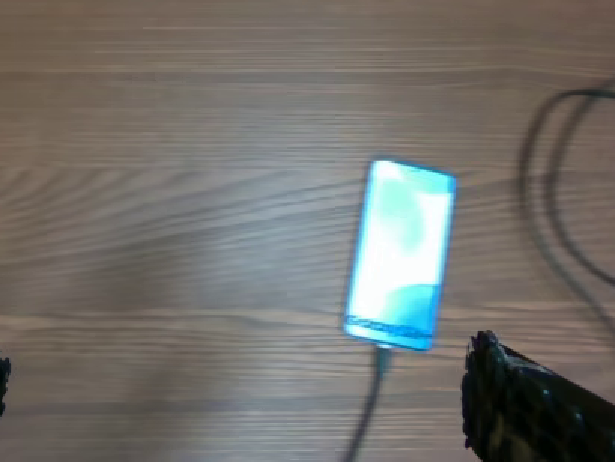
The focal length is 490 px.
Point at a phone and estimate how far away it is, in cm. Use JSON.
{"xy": [411, 191], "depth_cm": 43.4}
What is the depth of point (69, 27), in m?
0.448
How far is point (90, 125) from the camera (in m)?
0.433
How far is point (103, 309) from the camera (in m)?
0.406
